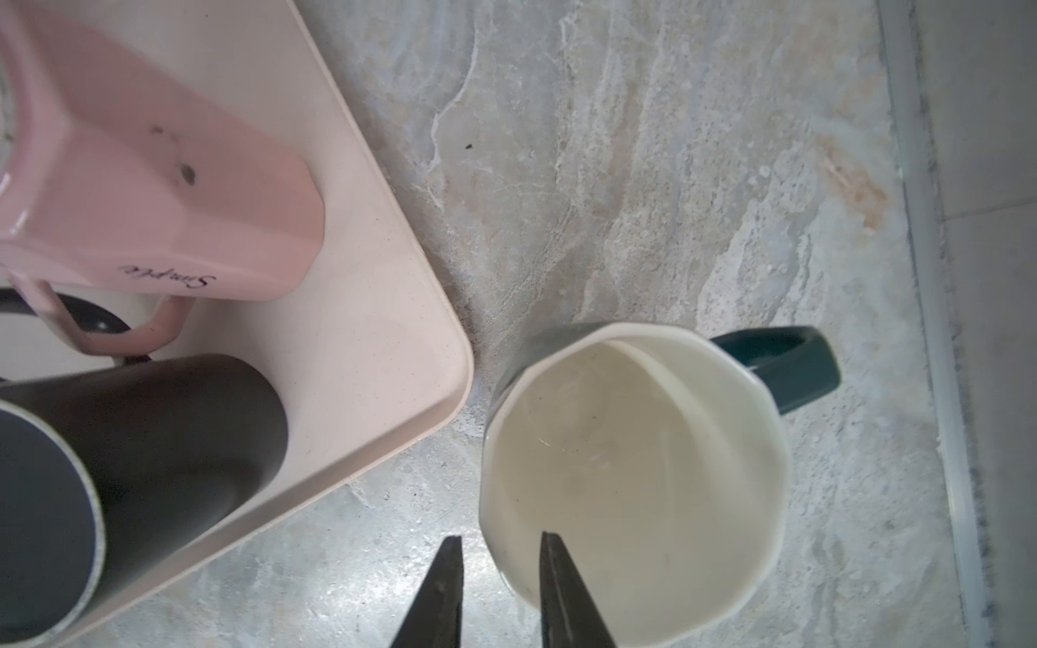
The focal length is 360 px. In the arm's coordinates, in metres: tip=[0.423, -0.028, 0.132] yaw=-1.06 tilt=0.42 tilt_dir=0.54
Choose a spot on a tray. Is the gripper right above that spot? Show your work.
Tray: pixel (392, 314)
Where the gripper would land: (504, 550)
Offset right in the image ≈ -0.067 m
Offset up in the image ≈ 0.061 m
Image right, in the arm's axes = (cos(yaw), sin(yaw)) = (cos(-1.06), sin(-1.06)) = (0.489, -0.872)
Image up, in the arm's axes = (-sin(yaw), cos(yaw)) = (0.872, 0.489)
Move = offset right × image right + offset up × image up = -0.067 × (0.489, -0.872) + 0.061 × (0.872, 0.489) = (0.020, 0.088) m
New position = tip + move = (0.423, -0.028) + (0.020, 0.088) = (0.443, 0.060) m
Length of the move = √(0.020² + 0.088²) = 0.090 m
Lined up (within 0.02 m)? 0.090 ≥ 0.02, so no
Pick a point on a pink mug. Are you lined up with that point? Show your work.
Pink mug: pixel (157, 197)
Where the gripper would land: (504, 550)
Offset right in the image ≈ -0.109 m
Offset up in the image ≈ 0.093 m
Image right, in the arm's axes = (cos(yaw), sin(yaw)) = (cos(-1.06), sin(-1.06)) = (0.489, -0.872)
Image up, in the arm's axes = (-sin(yaw), cos(yaw)) = (0.872, 0.489)
Move = offset right × image right + offset up × image up = -0.109 × (0.489, -0.872) + 0.093 × (0.872, 0.489) = (0.028, 0.141) m
New position = tip + move = (0.423, -0.028) + (0.028, 0.141) = (0.451, 0.113) m
Length of the move = √(0.028² + 0.141²) = 0.144 m
Lined up (within 0.02 m)? 0.144 ≥ 0.02, so no
